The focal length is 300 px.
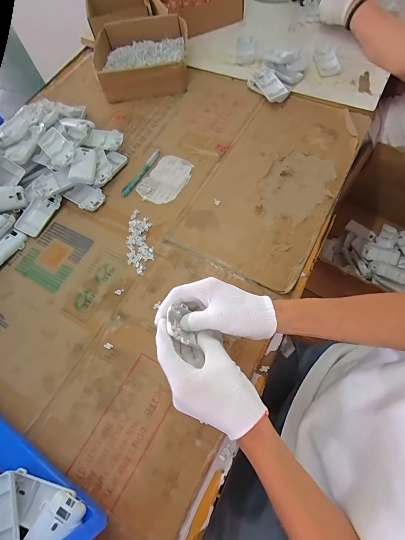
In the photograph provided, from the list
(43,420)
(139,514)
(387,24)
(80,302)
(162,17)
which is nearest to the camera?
(139,514)

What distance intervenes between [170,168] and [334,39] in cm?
48.8

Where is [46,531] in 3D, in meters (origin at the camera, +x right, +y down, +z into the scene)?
(-0.167, 0.281, 0.318)

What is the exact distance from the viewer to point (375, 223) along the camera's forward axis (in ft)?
2.93

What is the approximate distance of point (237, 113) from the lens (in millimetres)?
642

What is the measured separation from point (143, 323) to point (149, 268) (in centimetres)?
9.4

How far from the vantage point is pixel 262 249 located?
0.50m

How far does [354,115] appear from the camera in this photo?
601 mm

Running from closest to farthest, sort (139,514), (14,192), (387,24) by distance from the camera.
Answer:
(139,514) < (14,192) < (387,24)

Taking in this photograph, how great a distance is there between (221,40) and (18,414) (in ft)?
2.91

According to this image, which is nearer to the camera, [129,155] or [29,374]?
[29,374]

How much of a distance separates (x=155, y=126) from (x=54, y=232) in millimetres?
313

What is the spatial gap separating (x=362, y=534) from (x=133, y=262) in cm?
44.1

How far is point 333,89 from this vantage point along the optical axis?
0.64 metres

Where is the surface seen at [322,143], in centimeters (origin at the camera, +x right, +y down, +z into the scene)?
(23.9, -25.1, 58.8)

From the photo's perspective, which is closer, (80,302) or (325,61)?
(80,302)

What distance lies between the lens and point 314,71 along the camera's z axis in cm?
64.7

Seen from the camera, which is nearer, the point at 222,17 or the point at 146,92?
the point at 146,92

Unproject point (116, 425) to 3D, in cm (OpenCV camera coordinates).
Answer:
(-11.7, 21.3, 40.6)

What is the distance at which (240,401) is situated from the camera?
30.2 centimetres

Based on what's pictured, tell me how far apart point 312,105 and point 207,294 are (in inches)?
20.62

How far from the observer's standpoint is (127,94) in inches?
26.67

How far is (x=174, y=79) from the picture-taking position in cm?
65.0
